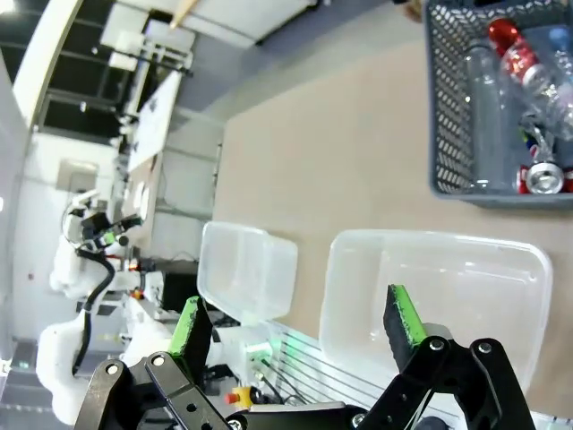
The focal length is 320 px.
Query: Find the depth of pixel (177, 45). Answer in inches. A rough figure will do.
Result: 166 in.
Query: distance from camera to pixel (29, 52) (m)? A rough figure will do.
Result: 3.28 m.
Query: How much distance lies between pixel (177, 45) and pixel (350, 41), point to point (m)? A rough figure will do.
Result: 3.51 m.
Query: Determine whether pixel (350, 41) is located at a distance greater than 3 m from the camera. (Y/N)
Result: N.
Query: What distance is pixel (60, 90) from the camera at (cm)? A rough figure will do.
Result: 376 cm.
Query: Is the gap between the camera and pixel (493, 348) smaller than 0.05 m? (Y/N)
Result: N.
